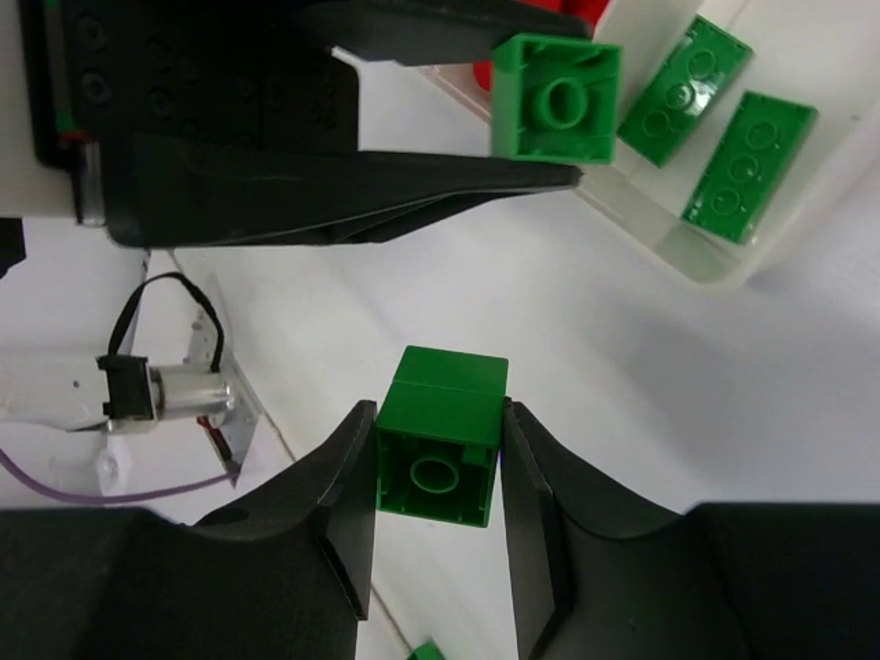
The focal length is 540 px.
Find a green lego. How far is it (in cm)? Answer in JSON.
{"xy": [767, 129], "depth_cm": 24.3}
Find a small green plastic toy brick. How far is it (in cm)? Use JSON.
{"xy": [707, 58], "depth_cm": 25.8}
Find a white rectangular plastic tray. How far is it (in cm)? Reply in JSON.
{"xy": [817, 47], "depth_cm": 23.7}
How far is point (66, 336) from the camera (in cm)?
89.1
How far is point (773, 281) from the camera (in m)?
0.255
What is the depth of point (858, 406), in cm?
23.4
